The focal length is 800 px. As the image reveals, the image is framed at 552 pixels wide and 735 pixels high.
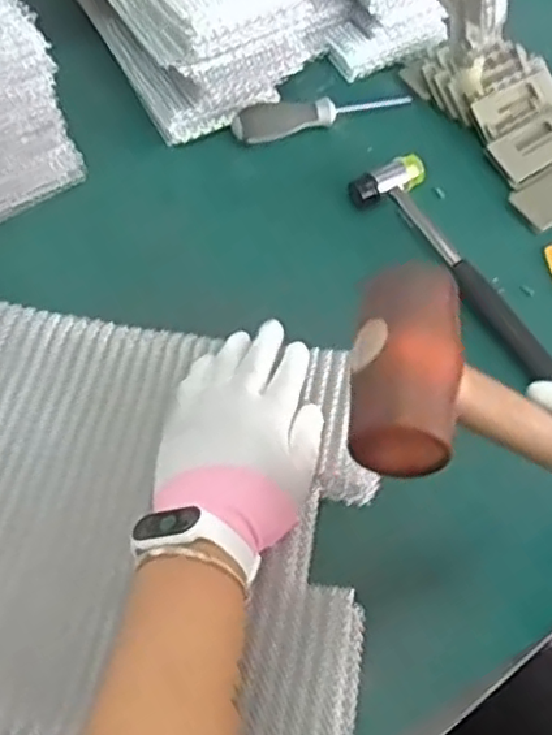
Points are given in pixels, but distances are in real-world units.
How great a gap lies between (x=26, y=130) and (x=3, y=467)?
0.789 ft

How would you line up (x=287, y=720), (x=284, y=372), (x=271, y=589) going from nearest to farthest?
(x=287, y=720)
(x=271, y=589)
(x=284, y=372)

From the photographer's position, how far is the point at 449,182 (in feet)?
2.20

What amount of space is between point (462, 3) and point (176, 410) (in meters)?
0.34

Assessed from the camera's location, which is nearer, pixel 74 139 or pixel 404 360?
pixel 404 360

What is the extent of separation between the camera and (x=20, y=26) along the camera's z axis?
1.723ft

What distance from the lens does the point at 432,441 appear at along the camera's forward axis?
339mm

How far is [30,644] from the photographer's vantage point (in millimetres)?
470

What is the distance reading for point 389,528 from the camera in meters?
0.57

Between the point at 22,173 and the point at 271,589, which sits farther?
the point at 22,173

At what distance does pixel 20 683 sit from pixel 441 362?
30.5 cm

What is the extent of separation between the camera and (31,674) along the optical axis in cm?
46.1

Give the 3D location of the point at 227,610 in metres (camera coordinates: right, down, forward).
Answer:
(-0.025, 0.126, 0.407)

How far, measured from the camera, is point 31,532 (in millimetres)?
507

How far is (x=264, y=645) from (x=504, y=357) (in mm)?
267

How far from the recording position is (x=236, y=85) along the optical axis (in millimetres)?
683

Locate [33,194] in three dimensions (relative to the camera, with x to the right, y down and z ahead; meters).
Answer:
(-0.192, -0.136, 0.652)

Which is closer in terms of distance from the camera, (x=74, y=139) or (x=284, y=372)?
(x=284, y=372)

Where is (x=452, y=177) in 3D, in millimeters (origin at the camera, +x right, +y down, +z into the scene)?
(148, -158, 673)

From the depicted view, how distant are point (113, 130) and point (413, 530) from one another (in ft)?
1.35

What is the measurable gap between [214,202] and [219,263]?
53mm

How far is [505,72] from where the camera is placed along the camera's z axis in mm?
699

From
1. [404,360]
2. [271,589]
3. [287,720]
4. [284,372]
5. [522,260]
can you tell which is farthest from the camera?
[522,260]
